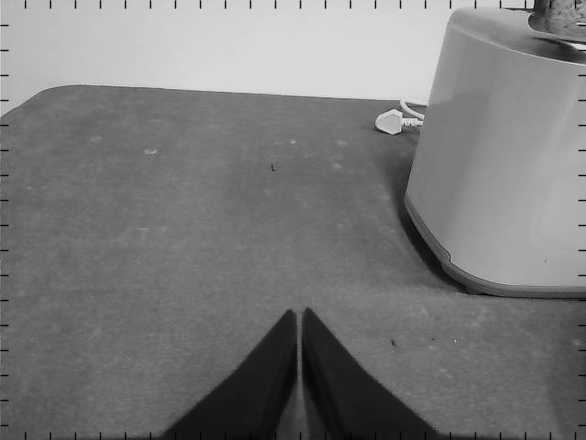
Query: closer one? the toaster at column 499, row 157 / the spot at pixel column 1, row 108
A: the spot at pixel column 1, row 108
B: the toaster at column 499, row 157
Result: B
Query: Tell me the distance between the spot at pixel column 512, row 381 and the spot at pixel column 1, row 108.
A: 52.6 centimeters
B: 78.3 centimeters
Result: B
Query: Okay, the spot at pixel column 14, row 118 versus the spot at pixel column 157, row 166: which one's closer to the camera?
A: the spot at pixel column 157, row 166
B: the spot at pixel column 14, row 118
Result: A
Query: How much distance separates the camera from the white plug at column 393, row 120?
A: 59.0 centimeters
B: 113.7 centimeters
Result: A
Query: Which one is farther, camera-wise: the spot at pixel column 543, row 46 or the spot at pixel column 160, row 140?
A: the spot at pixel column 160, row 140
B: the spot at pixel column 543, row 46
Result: A
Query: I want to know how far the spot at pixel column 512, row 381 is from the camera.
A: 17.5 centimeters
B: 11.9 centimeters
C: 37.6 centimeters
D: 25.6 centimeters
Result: D
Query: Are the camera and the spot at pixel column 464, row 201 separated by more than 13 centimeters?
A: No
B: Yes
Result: B
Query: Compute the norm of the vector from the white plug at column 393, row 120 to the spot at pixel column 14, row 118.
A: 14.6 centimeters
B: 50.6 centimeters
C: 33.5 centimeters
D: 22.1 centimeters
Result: B
